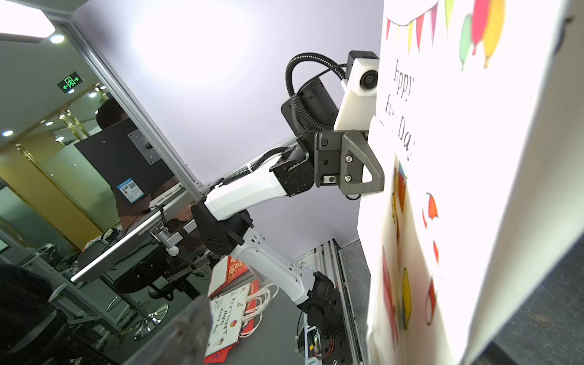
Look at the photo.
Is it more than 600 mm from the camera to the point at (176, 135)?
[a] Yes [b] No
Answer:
[a] Yes
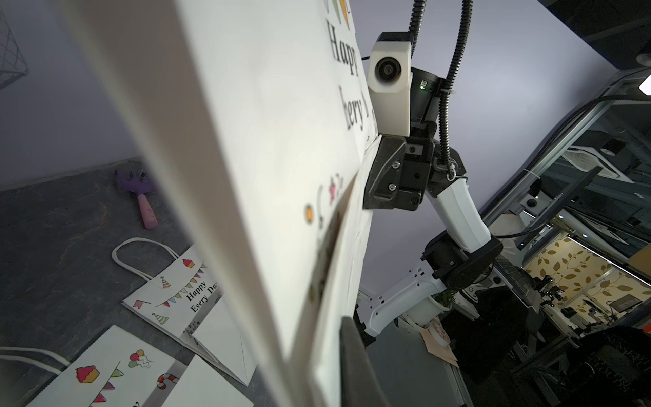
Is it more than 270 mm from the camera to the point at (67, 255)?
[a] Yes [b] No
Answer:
[a] Yes
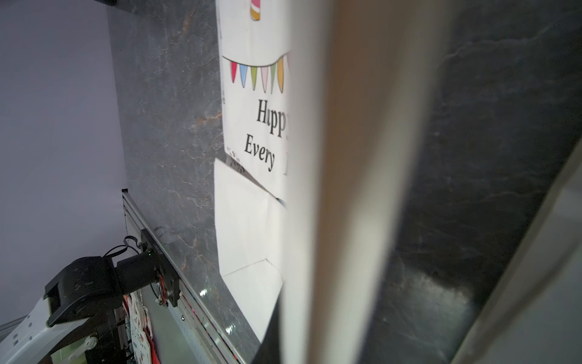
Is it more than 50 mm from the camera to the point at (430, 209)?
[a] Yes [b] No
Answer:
[a] Yes
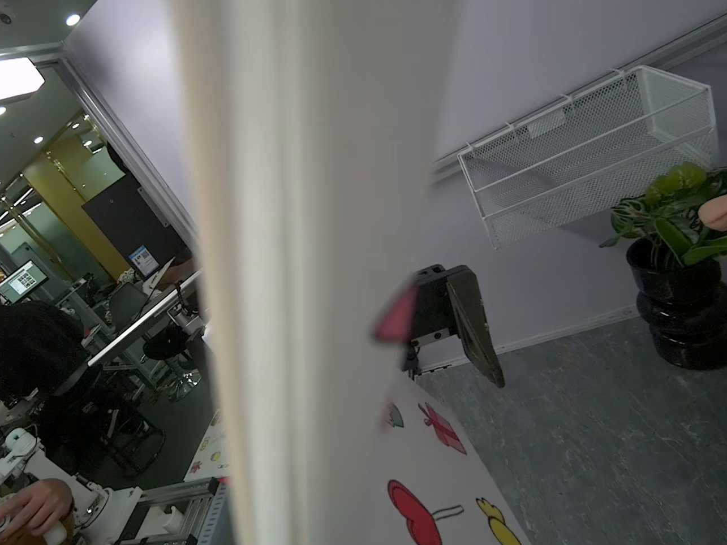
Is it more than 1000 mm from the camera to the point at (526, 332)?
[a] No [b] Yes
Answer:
[a] No
